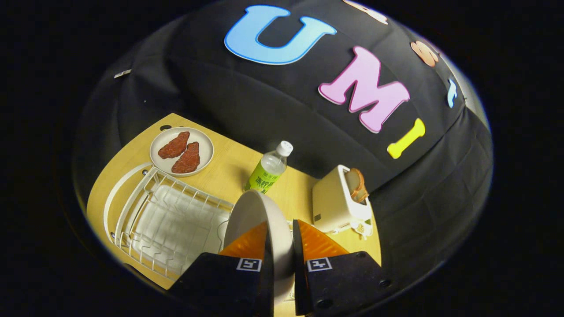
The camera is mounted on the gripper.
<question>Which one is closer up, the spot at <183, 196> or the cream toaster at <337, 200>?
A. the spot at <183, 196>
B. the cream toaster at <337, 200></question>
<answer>A. the spot at <183, 196></answer>
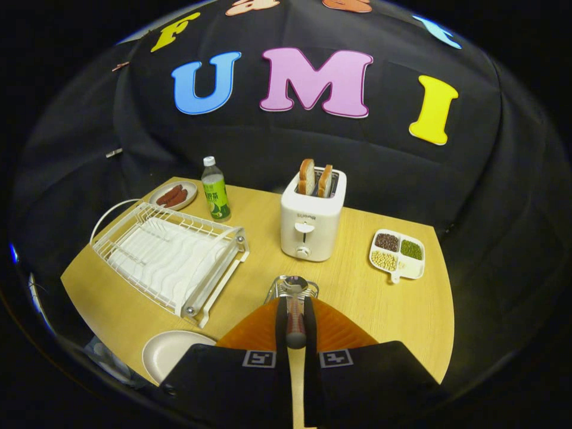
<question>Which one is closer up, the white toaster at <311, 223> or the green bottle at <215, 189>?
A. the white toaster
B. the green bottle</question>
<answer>A. the white toaster</answer>
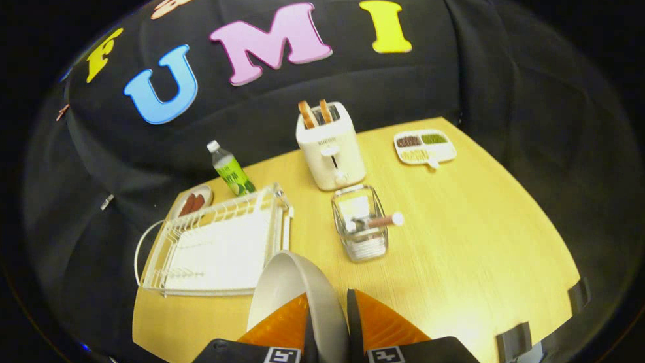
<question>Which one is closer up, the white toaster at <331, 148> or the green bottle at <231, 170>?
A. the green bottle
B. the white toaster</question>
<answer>B. the white toaster</answer>
